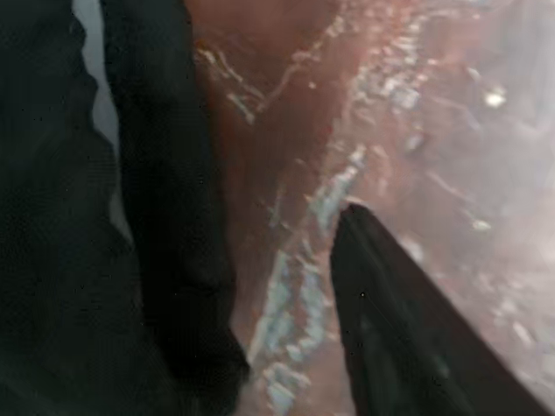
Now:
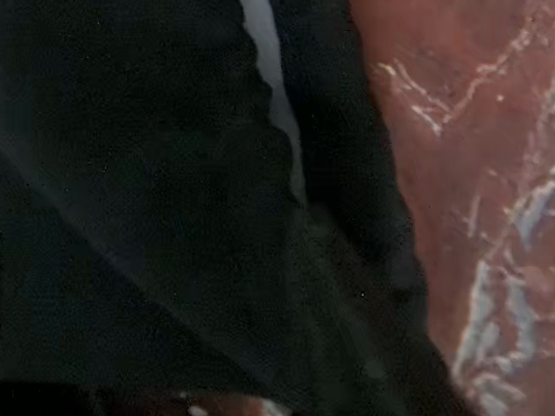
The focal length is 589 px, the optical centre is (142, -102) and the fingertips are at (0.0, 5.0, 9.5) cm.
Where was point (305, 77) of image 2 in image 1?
[130, 65]
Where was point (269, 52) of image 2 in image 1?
[94, 38]
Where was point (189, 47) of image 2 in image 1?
[1, 31]
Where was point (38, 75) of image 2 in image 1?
out of view
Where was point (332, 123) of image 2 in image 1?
[154, 114]
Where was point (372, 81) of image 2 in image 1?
[195, 68]
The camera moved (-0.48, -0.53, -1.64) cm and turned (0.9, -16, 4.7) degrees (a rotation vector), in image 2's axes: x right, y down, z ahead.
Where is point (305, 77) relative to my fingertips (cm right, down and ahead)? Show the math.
Same point in image 1: (130, 65)
Lens distortion: small
With the camera's turn undone = (130, 65) rotated by (-0.9, 16, -4.7) degrees = (313, 75)
Disparity in x = 313 − 305 = 8 px, too small to triangulate
Depth ≈ 13.3 cm
Right of the camera ≈ 3.7 cm
Down from the camera ≈ 3.8 cm
From the fingertips = (right, down, depth) − fingertips = (3.7, 3.8, 13.3) − (0.0, 5.0, 9.5) = (3.7, -1.2, 3.8) cm
Between the fingers? no
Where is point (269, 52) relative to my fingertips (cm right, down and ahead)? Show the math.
Same point in image 1: (94, 38)
Lens distortion: small
With the camera's turn undone = (94, 38) rotated by (-0.9, 16, -4.7) degrees = (273, 47)
Disparity in y = 47 − 52 = -5 px, too small to triangulate
Depth ≈ 13.8 cm
Right of the camera ≈ 3.0 cm
Down from the camera ≈ 3.4 cm
From the fingertips = (right, down, depth) − fingertips = (3.0, 3.4, 13.8) − (0.0, 5.0, 9.5) = (3.0, -1.6, 4.3) cm
Between the fingers? no
